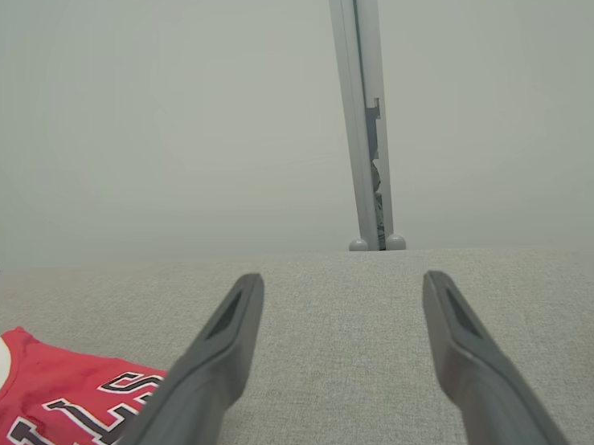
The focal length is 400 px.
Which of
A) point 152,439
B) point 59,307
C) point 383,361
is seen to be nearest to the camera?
point 152,439

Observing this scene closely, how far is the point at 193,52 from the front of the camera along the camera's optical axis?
0.733m

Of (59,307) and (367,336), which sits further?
(59,307)

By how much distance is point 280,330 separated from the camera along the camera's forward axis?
1.146 ft

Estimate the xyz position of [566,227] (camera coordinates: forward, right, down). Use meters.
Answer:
(0.663, 0.485, 0.008)

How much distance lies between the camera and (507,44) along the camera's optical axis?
59.2cm

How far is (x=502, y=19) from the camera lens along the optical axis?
58.3 cm

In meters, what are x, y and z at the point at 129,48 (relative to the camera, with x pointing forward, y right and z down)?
(0.761, -0.298, -0.312)

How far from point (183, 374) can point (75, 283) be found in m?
0.548

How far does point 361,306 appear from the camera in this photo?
0.362 meters

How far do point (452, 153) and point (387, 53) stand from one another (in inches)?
7.86

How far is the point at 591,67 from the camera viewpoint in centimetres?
56.6

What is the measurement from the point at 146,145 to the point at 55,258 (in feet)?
1.371

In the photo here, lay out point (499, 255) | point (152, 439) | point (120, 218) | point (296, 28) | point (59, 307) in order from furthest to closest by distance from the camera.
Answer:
point (120, 218) > point (296, 28) > point (59, 307) > point (499, 255) > point (152, 439)

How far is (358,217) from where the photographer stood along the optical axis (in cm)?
76.6

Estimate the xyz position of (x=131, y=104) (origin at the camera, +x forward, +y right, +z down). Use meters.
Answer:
(0.802, -0.313, -0.225)

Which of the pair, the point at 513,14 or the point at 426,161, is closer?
the point at 513,14

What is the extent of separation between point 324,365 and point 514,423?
0.253 m

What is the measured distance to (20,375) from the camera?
28.4cm

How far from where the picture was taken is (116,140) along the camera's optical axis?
0.841 meters

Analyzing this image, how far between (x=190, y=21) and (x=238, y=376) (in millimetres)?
751

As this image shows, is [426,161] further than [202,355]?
Yes

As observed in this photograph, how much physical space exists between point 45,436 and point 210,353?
0.710 ft
